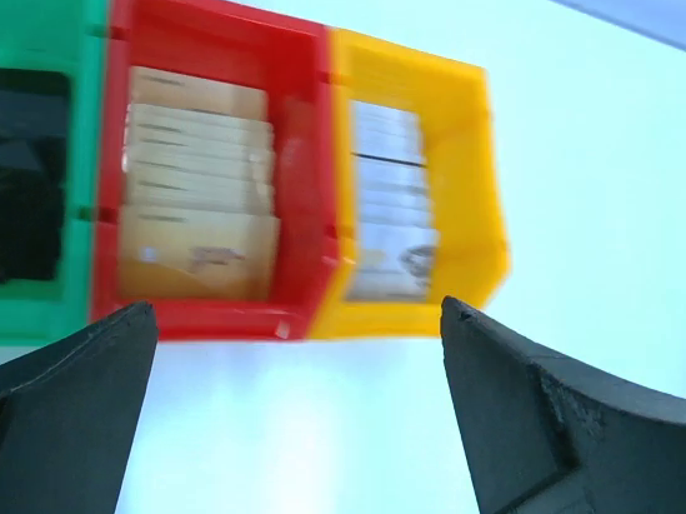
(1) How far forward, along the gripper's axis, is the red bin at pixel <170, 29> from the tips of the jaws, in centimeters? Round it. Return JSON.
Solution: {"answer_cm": 19}
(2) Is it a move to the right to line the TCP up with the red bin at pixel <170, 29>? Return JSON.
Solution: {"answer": false}
